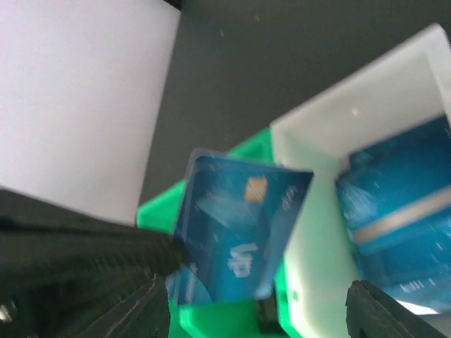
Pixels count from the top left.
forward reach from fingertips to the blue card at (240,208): 1.7 inches
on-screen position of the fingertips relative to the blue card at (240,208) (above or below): below
